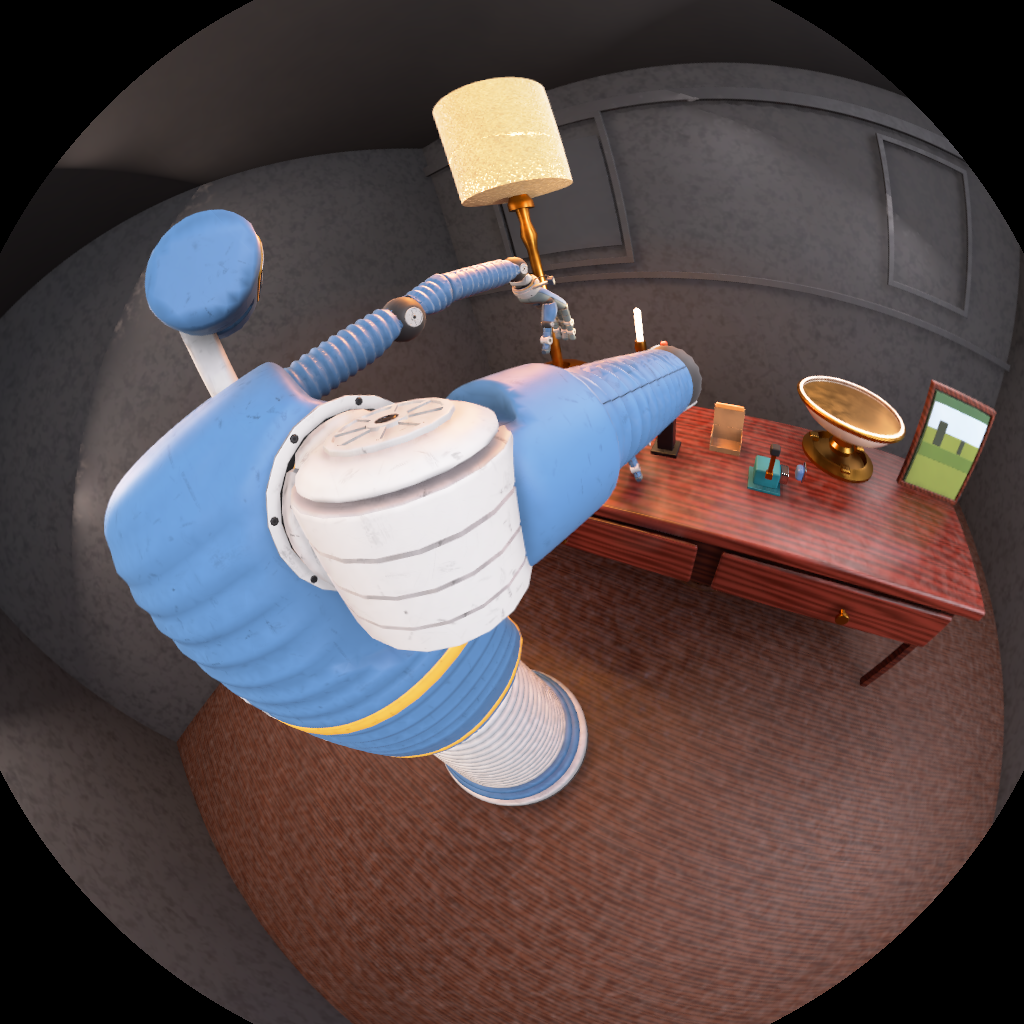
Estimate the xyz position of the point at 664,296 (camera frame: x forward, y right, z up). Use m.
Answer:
(2.007, 1.110, 1.568)

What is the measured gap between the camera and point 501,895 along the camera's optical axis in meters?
0.725

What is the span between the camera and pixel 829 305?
1.280 metres

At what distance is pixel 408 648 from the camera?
0.172m

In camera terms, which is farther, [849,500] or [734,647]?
[734,647]

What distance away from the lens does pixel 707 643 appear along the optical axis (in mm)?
1330

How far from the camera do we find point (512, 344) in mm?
3071

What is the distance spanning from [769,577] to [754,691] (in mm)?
681

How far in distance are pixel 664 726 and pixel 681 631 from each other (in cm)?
46.1

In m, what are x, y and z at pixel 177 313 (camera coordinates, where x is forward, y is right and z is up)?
(0.153, -0.276, 0.164)

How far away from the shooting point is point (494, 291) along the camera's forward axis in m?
2.647

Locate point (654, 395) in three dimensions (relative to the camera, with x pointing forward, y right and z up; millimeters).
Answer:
(294, 134, 110)

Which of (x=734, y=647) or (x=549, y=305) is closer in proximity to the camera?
(x=549, y=305)

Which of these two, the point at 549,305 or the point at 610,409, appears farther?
the point at 549,305

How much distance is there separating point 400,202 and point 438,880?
4263 millimetres

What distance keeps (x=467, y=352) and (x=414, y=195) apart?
166.2 centimetres

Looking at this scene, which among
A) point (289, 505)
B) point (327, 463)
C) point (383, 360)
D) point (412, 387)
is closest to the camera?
point (327, 463)

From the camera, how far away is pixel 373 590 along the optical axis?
146 millimetres

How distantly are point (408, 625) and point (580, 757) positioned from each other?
49.25 inches

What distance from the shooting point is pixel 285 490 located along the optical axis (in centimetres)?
17.6

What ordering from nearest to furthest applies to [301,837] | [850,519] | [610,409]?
1. [610,409]
2. [850,519]
3. [301,837]

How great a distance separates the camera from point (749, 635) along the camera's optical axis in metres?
1.279

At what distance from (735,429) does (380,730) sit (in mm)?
1377
